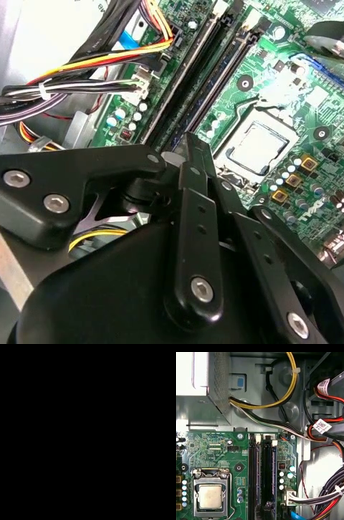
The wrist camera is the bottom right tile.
[request] Compared to 2cm, is the processor socket at column 210, row 496 wider? Format: JSON
[reply] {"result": true}
